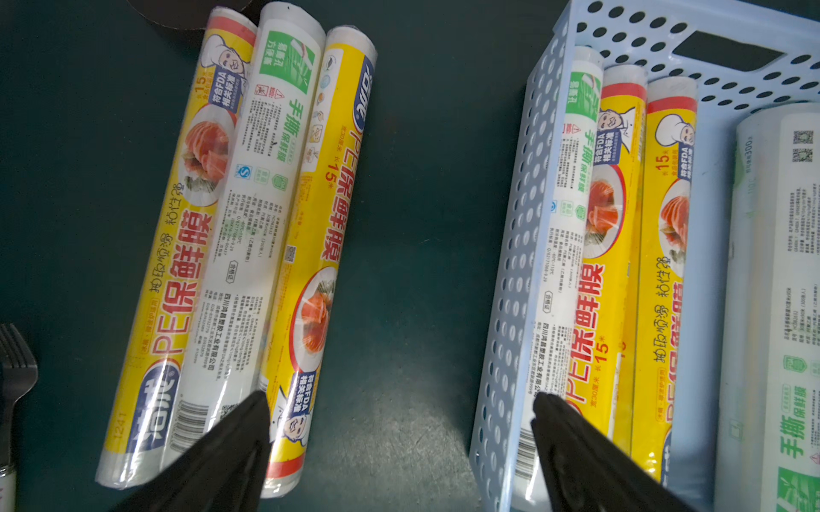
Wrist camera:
1. lateral delta fingertips to the basket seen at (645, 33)
Report lengths in inches. Reply in plain English.
I'd say 6.2 in right.
2. how far in front of the tool tip is the basket, along the approach
Report lengths in inches. Reply in plain English.
Around 6.5 in forward.
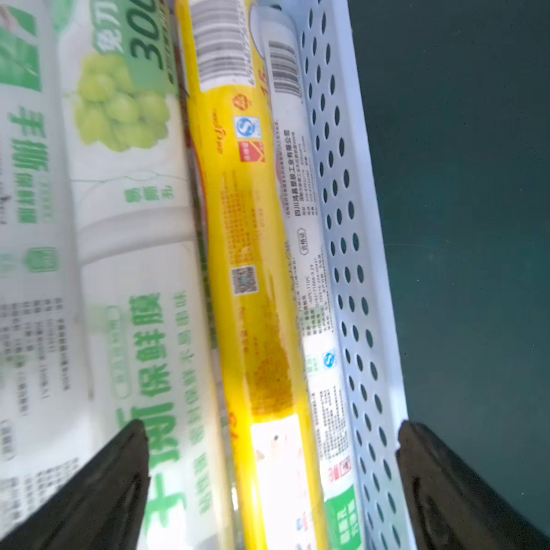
3. lateral delta fingertips to the yellow roll seen at (228, 101)
Report lengths in inches. Reply in plain English.
I'd say 0.8 in left.
4. how far in front of the tool tip is the yellow roll seen at (228, 101), along the approach
Report lengths in inches. Reply in plain English.
Around 3.4 in forward.
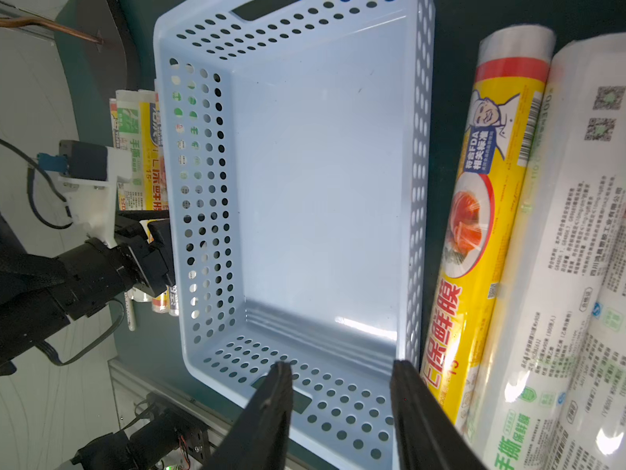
5. lateral delta fingertips to the white roll seen at (607, 74)
Report lengths in inches. Reply in plain English.
I'd say 5.2 in right.
6. how far in front of the tool tip is the white roll seen at (607, 74), along the approach
Report lengths in inches. Reply in plain English.
Around 3.5 in forward.
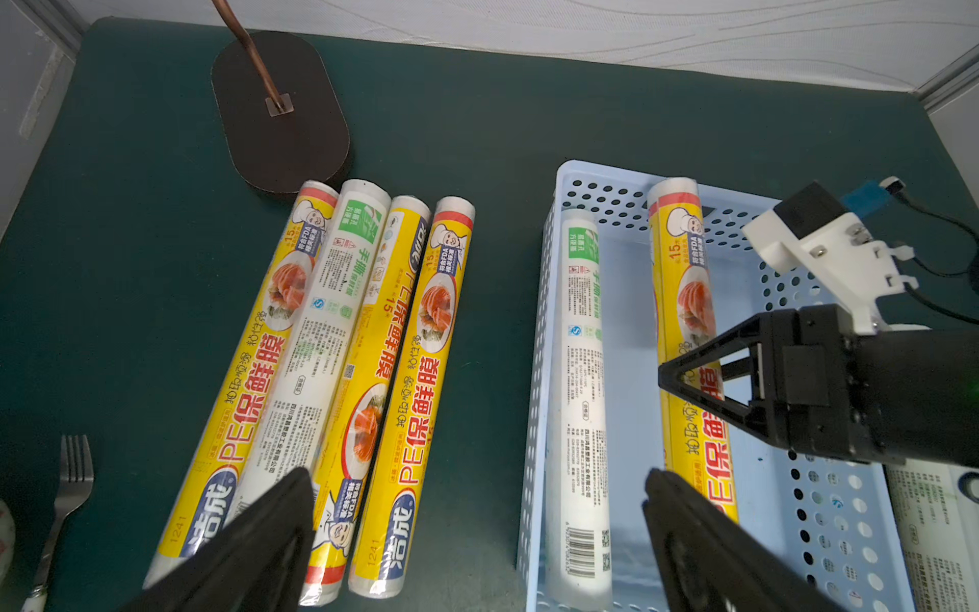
7. lateral delta fingertips to the basket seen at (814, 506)
Report lengths in inches. Reply in plain English.
I'd say 10.7 in right.
8. how far in front of the tool tip is the basket, along the approach
Report lengths in inches. Reply in plain English.
Around 4.5 in forward.
